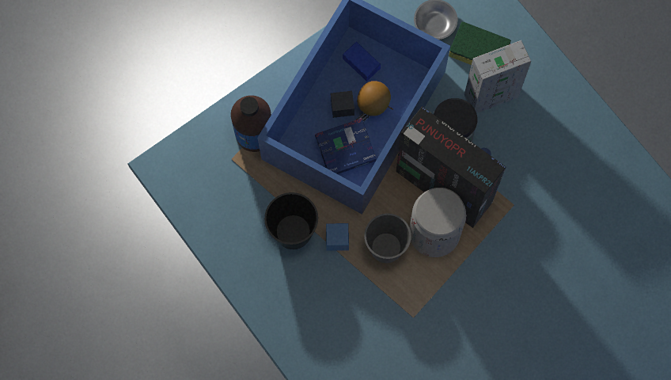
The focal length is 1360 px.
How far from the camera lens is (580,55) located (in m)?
3.337

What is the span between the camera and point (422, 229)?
218.7 centimetres

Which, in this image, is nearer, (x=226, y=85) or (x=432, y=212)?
(x=432, y=212)

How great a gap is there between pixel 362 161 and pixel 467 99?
0.223 m

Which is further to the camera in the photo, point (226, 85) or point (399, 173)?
point (226, 85)

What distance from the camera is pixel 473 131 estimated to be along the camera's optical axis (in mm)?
2263

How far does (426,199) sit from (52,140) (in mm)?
1375

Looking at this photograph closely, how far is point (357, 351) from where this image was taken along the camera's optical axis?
227.0cm

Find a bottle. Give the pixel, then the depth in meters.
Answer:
[249, 120], 2.253 meters

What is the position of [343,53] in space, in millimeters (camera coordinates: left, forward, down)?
(-15, 2388, -239)

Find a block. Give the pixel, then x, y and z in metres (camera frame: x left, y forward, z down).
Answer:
[342,104], at (-0.012, 2.350, -0.148)

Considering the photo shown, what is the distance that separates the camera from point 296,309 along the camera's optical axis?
229.1 centimetres

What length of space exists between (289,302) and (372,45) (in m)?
0.485

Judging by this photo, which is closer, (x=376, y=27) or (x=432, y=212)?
(x=432, y=212)

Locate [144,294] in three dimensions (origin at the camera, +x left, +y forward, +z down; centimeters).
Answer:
(44.6, 317.6, 24.4)

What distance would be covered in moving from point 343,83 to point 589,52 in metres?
1.131

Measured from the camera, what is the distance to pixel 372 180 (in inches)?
87.96

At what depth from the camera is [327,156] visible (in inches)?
91.51

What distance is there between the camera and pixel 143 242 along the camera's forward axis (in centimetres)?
321.1
